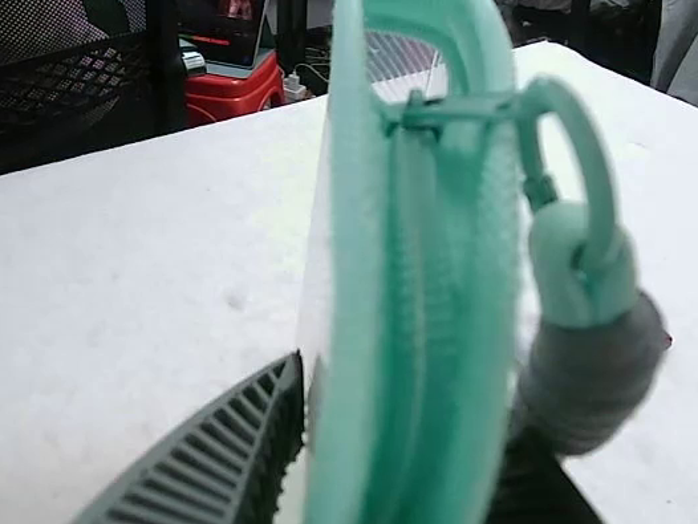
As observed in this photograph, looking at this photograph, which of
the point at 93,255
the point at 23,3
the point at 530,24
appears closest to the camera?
the point at 93,255

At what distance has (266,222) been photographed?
420mm

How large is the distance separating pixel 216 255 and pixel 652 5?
1597 millimetres

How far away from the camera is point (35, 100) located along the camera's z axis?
2.142ft

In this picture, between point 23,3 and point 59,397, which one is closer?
point 59,397

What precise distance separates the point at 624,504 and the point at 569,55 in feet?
1.806

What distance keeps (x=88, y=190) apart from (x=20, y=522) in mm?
251

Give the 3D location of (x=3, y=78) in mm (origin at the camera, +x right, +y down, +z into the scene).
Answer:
(-363, -192, 619)

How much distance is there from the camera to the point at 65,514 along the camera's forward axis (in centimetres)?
25.9

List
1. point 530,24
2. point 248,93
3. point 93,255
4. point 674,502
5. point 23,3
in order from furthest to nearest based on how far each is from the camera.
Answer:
point 530,24, point 248,93, point 23,3, point 93,255, point 674,502

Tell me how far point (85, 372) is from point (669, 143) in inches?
19.71

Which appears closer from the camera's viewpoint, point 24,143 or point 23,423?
point 23,423

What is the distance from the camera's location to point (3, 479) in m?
0.269

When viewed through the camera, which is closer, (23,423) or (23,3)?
(23,423)

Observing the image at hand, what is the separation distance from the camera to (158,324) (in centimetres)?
34.2

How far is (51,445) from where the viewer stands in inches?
11.16

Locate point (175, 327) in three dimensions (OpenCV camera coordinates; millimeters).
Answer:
(-99, 37, 342)

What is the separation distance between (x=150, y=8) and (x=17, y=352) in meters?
0.499

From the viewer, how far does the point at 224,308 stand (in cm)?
35.5

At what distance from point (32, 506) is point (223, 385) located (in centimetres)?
9.8

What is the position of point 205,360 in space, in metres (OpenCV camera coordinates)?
(-0.078, 0.053, 0.325)

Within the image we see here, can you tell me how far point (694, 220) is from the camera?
44.8 centimetres

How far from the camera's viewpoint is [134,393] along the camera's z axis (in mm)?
307
